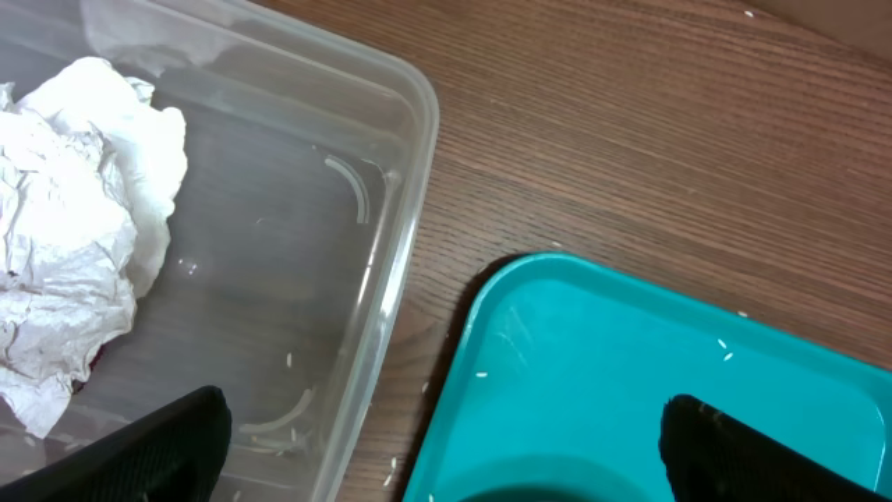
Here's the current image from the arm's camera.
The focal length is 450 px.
In 3D, how far are the fingertips from the teal tray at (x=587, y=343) in mm? Roughly is fine.
approximately 186 mm
How far must I push the gripper forward so the fingertips line up with the white tissue at (x=91, y=145) in mm? Roughly is fine.
approximately 114 mm
Work out whether, in its camera frame, the gripper shifts up or down to point straight at the white tissue at (x=91, y=145).
up
What's the horizontal offset of the white tissue at (x=91, y=145) from the tool tip in this view in mm? Roughly is fine.
146 mm left
